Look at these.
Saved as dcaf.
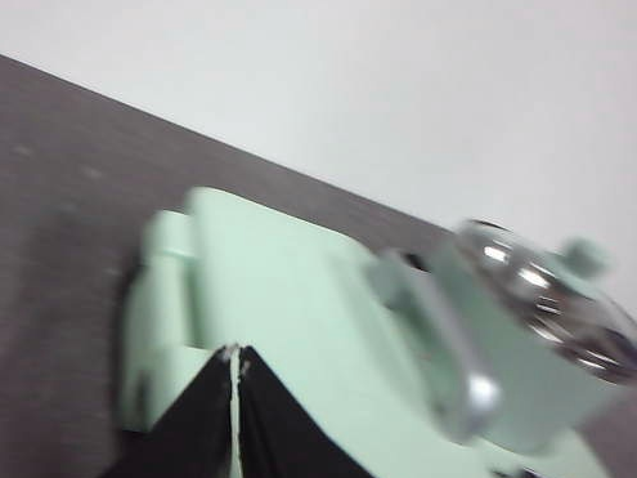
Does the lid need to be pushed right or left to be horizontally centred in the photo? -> Left.
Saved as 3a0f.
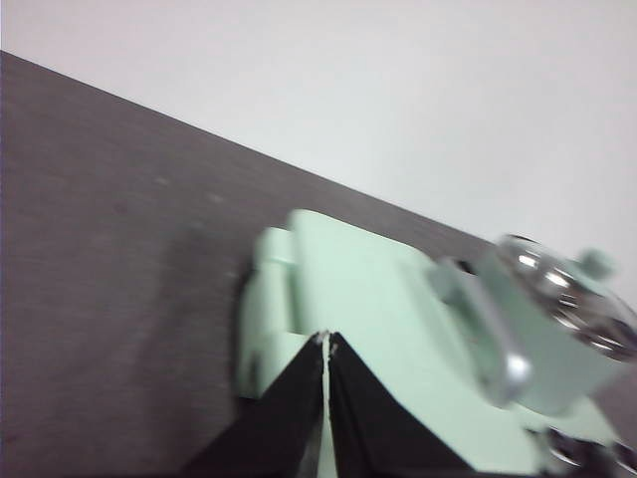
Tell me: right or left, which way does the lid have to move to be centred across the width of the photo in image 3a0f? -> Left.
